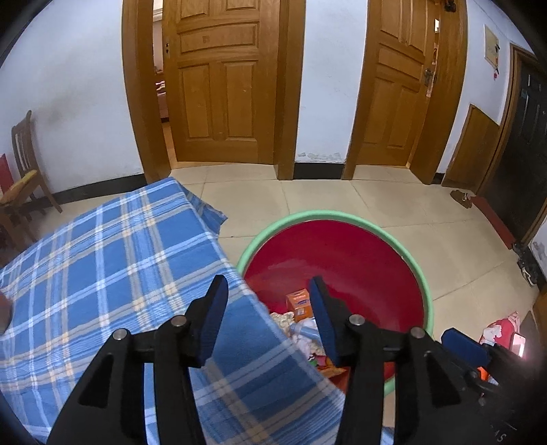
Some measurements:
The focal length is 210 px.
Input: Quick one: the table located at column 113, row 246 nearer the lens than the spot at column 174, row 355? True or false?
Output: false
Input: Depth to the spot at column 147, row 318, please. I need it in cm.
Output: 15.6 cm
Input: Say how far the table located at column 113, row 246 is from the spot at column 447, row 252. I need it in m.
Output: 1.473 m
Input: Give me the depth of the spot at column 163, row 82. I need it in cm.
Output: 113.7 cm
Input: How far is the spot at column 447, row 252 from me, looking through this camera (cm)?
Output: 93.7 cm
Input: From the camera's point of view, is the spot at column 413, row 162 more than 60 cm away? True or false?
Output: true
